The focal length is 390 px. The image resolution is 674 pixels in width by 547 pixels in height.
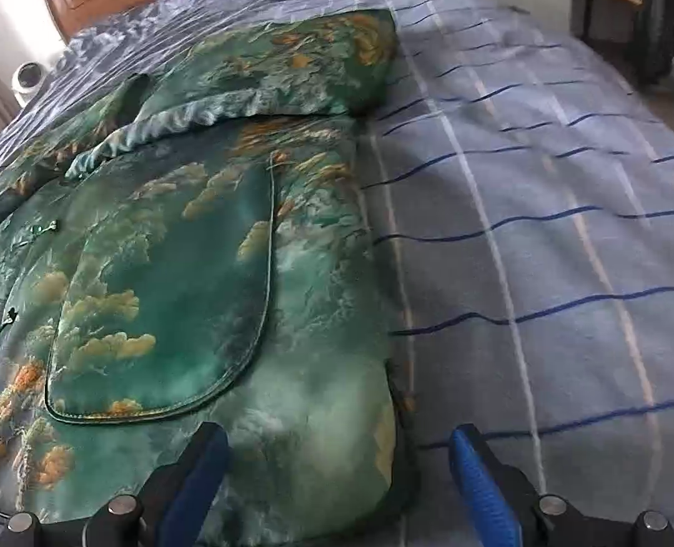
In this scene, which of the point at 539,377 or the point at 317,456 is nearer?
the point at 317,456

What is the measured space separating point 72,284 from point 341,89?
0.727 ft

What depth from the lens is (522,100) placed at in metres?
0.242

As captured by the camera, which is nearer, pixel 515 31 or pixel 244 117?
pixel 244 117

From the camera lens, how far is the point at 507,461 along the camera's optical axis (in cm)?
10.6

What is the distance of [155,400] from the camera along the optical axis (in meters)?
0.133

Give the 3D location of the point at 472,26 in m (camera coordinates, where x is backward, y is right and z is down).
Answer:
(-0.341, 0.147, -0.279)

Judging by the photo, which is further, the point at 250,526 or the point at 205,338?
the point at 205,338

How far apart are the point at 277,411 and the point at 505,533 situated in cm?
7.5

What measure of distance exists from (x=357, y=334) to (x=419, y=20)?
420 mm

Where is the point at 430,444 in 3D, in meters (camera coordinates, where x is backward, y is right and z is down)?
(-0.118, 0.032, 0.057)

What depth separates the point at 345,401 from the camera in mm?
108

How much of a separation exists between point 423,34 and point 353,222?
329 mm

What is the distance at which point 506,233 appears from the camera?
0.169 metres

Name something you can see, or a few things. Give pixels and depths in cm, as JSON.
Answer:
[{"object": "bed", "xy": [593, 265], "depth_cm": 14.3}]

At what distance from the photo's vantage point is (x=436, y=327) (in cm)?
14.8

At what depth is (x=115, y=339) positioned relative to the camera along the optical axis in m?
0.156

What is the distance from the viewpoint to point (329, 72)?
270mm
